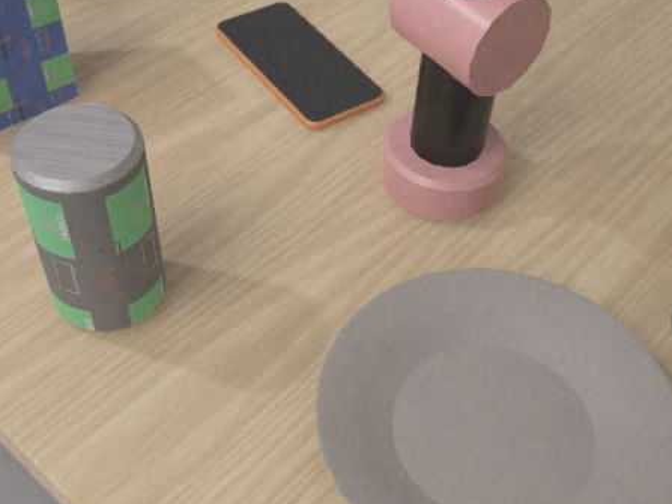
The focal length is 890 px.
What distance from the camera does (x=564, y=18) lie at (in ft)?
2.50

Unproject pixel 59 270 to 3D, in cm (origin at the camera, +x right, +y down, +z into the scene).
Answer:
(-14.8, 1.0, 48.4)

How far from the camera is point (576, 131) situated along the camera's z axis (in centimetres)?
66.4

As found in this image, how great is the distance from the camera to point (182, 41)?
2.345 ft

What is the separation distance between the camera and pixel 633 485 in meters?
0.46

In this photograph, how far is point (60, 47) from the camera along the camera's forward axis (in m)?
0.63

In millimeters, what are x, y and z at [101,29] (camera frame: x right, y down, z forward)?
(-187, -178, 720)

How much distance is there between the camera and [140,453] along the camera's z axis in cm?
47.6

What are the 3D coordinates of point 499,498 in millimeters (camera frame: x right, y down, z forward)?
(85, 128, 462)

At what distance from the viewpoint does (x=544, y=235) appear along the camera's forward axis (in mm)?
592

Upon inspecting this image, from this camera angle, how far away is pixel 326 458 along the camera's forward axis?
0.45 m

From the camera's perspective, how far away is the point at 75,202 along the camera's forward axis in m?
0.44
